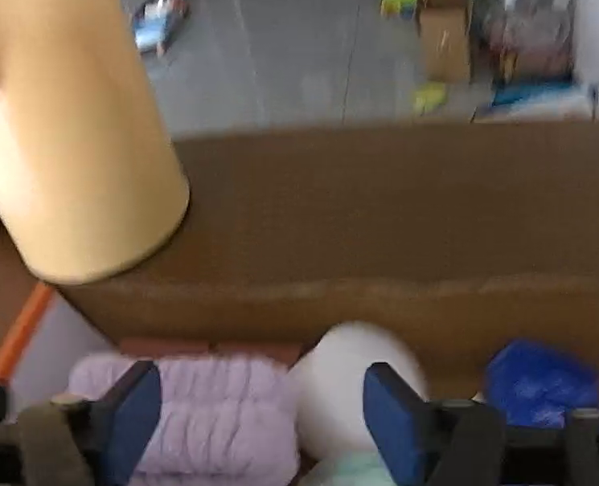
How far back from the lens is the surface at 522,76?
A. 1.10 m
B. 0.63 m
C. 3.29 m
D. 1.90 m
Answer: D.
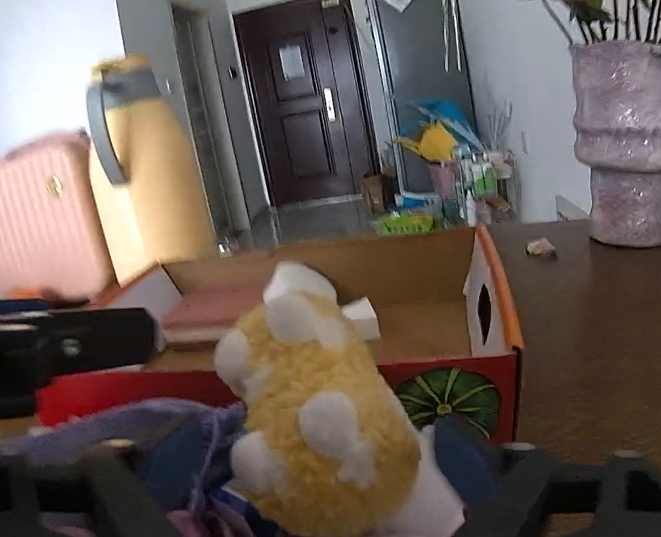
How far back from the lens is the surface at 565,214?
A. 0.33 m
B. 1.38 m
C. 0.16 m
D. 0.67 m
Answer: B.
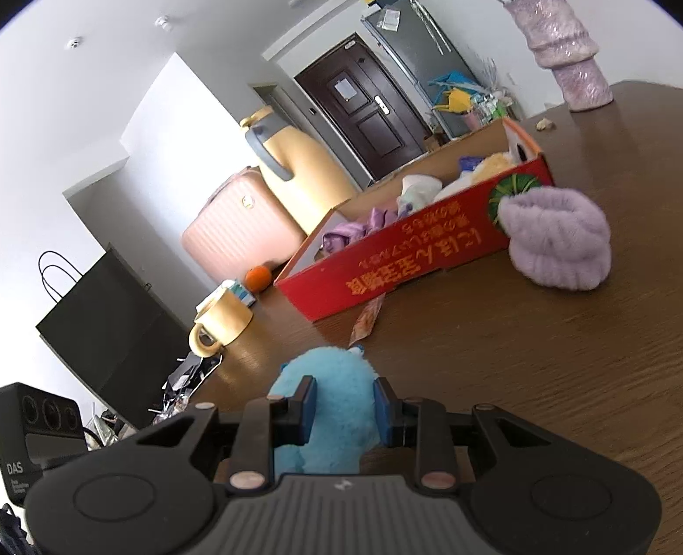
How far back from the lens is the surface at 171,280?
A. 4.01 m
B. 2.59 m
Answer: A.
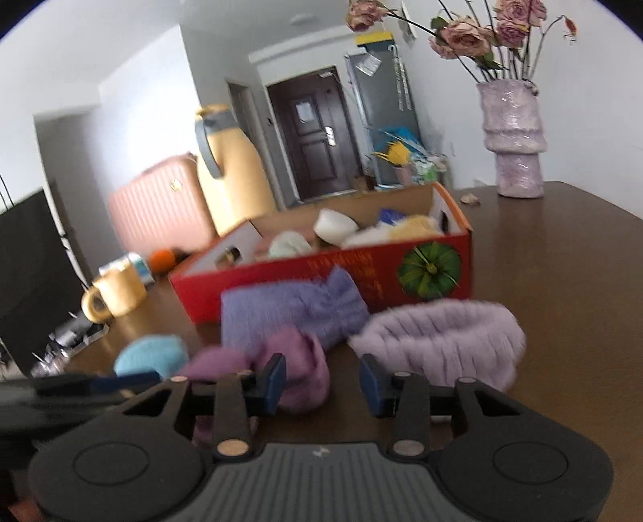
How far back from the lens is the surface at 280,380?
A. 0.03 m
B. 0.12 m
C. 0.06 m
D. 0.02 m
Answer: B.
